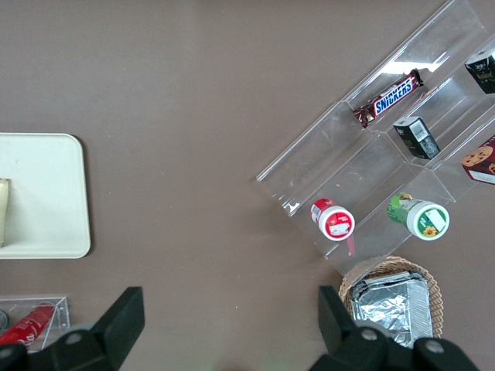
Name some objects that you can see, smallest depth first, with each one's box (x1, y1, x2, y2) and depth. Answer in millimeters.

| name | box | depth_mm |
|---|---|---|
| green white bottle | [387, 193, 449, 240] | 416 |
| red white bottle | [311, 199, 355, 241] | 436 |
| small black box | [394, 117, 440, 160] | 477 |
| brown candy bar | [353, 69, 423, 128] | 547 |
| silver foil package | [350, 270, 432, 348] | 599 |
| clear plastic bin | [257, 102, 374, 216] | 612 |

